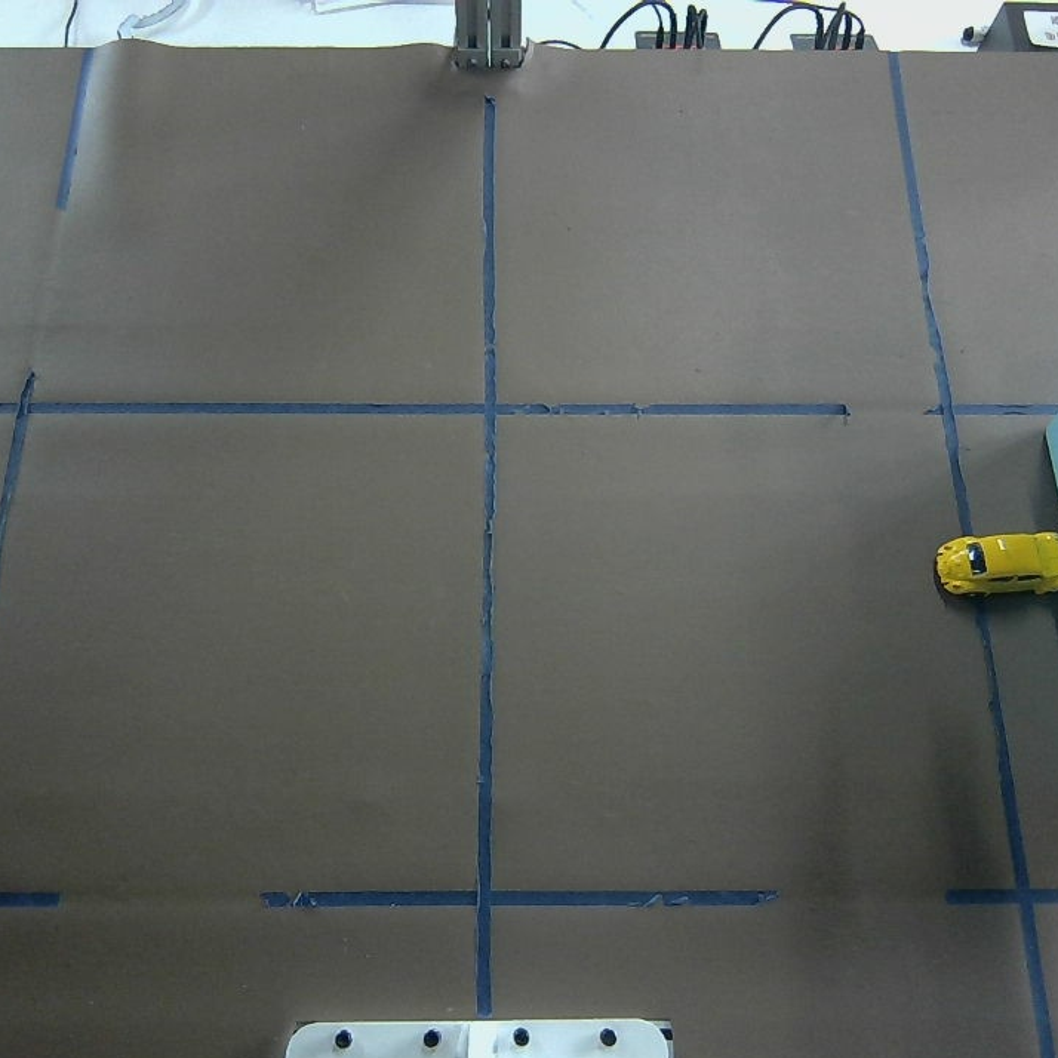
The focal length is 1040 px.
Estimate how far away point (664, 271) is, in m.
0.95
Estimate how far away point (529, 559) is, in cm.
85.2
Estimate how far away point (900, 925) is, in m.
0.76
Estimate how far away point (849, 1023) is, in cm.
73.1
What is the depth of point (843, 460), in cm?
88.8
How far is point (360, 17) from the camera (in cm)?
120.0
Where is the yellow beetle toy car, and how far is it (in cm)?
(983, 563), 81.1 cm
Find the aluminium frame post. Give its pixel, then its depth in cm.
(486, 33), 99.3 cm
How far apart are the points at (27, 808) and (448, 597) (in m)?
0.35
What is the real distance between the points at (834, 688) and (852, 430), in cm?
22.8
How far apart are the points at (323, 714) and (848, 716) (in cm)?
40.7
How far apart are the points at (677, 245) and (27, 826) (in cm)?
73.2
